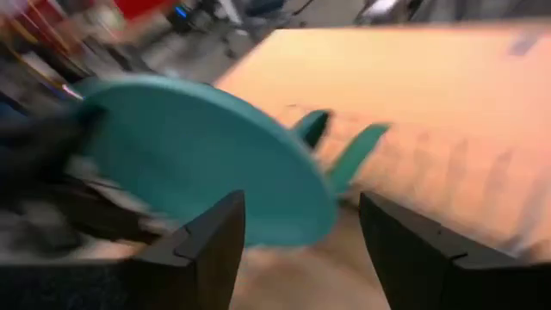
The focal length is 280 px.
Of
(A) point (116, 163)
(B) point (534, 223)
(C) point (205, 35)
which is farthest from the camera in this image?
(C) point (205, 35)

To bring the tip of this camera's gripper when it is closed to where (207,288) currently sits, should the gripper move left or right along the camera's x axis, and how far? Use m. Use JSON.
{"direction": "left", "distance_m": 0.027}

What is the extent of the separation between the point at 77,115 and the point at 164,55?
12.473 ft

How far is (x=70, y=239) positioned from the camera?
0.220 m

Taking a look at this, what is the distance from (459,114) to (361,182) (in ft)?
1.073

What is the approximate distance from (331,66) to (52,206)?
3.448ft

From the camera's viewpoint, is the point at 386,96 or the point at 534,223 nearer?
the point at 534,223

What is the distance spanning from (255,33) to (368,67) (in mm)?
2438

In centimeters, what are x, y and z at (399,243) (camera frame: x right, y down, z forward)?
(3.3, 2.4, 7.7)

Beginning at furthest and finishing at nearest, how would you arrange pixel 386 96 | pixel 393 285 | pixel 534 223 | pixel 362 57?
pixel 362 57, pixel 386 96, pixel 534 223, pixel 393 285

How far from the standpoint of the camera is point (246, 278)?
0.646 metres

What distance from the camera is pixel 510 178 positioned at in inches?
22.65

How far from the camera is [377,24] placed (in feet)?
8.308

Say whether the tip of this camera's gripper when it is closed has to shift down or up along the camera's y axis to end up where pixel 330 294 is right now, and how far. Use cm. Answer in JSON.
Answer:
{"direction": "down", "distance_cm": 25.8}

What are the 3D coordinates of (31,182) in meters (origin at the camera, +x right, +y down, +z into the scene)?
(-0.196, 0.021, 0.217)

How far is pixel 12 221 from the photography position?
21.4cm

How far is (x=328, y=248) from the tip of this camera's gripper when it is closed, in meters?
0.555

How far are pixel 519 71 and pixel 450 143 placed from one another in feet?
1.046

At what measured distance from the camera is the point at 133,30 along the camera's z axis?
91.04 inches

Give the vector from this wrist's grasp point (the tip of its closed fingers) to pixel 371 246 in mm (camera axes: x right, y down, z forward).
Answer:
(21, 12, -15)

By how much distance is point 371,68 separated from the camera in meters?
1.013

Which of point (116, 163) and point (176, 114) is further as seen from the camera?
point (116, 163)

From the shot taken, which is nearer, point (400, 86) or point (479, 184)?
point (479, 184)

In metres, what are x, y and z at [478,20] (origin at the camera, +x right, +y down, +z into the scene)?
(1.505, -1.033, 2.084)

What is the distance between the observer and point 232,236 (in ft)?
0.278

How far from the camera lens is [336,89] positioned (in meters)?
1.001

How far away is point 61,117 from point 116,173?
8.0cm
